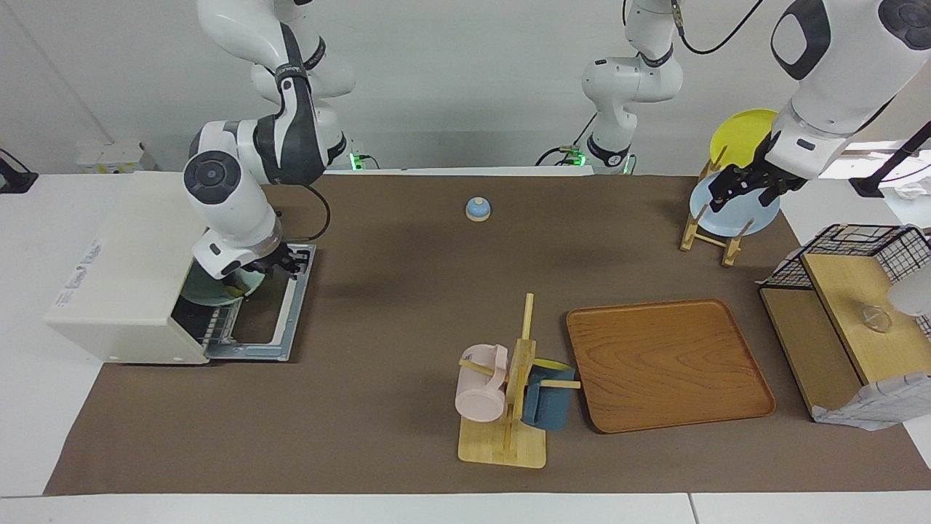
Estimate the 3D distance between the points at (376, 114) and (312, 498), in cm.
144.5
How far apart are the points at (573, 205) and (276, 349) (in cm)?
79.4
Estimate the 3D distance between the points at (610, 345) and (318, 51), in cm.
93.0
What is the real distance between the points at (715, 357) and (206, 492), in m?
1.006
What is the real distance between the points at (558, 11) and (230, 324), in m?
1.376
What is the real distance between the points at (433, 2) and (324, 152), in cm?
106.4
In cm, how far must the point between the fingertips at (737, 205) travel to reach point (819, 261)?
28.2
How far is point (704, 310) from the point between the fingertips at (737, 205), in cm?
31.0
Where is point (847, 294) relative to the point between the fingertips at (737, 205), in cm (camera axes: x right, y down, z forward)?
25.6, 16.0, 7.6
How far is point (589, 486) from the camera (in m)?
0.789
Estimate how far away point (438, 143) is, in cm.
193.6
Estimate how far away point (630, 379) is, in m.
0.904
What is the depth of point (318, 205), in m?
1.172
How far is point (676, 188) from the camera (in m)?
1.225
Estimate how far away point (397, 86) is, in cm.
170.0
